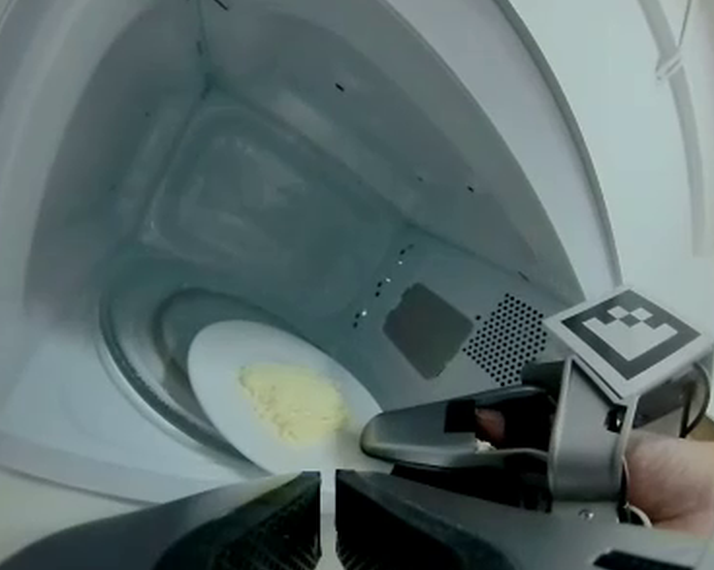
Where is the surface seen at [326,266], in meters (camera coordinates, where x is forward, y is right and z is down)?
(0.381, -0.039, -0.024)

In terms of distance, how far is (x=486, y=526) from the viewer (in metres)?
0.06

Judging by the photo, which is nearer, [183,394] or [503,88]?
[503,88]

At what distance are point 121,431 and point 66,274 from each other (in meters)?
0.10

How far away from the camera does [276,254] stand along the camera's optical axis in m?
0.35

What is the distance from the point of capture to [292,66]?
0.574 ft

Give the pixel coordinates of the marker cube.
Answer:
(627,336)

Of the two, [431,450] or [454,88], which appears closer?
[454,88]

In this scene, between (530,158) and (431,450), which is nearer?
(530,158)

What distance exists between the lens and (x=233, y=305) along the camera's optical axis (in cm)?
27.6

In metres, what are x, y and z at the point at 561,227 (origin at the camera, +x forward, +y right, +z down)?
(0.124, 0.095, -0.029)

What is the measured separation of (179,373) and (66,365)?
0.204 ft

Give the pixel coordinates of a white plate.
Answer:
[233,373]

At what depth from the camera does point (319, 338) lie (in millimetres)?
349

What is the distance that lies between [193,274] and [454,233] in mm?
272

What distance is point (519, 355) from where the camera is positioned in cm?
21.3

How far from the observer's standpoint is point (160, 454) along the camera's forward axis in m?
0.10

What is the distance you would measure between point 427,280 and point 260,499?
0.942ft

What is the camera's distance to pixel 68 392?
0.09m
